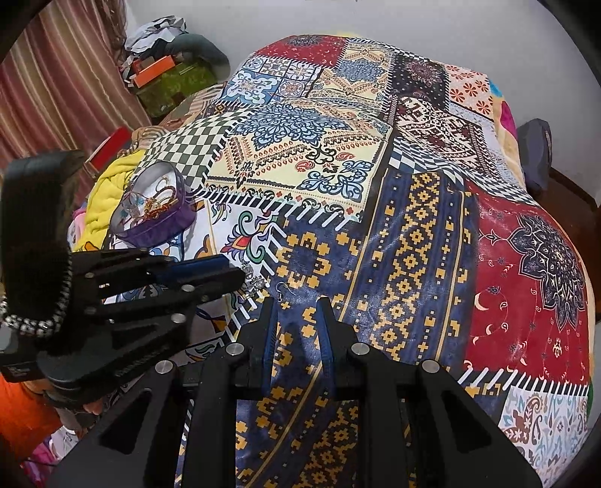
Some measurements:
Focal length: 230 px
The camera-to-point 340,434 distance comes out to 4.0 inches.
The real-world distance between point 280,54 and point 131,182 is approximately 19.5 inches.
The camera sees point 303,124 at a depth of 8.7 inches.
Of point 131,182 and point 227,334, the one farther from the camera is point 131,182.
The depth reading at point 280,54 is 17.8 inches.
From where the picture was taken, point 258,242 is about 7.2 inches away.
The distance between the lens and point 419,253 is 5.7 inches.
